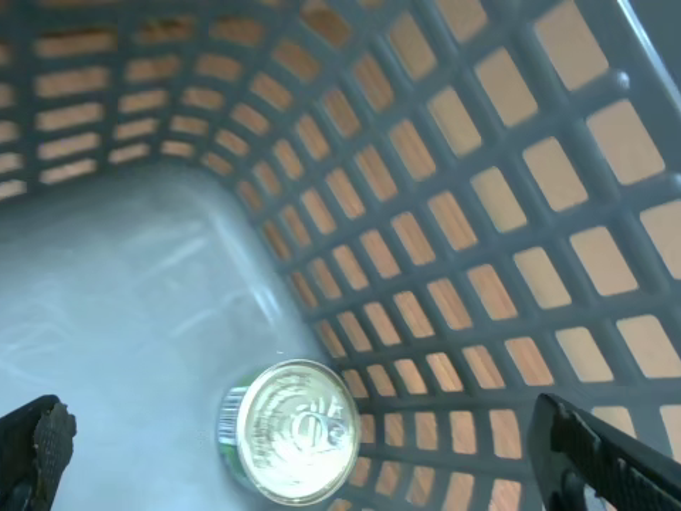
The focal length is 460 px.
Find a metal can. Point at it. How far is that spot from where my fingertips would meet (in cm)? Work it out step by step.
Where the fingertips would meet: at (295, 419), depth: about 9.5 cm
Metal can: at (288, 420), depth: about 25.0 cm
Forward = object depth - fingertip depth = 25.0 - 9.5 = 15.5 cm
Right of the fingertips: about -0.6 cm
Down from the fingertips: about 5.6 cm
Total distance = sqrt(forward^2 + right^2 + down^2) = sqrt(15.5^2 + (-0.6)^2 + 5.6^2) = 16.5 cm
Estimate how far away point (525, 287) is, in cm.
18.3
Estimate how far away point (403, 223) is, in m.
0.208
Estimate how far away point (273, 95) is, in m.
0.216
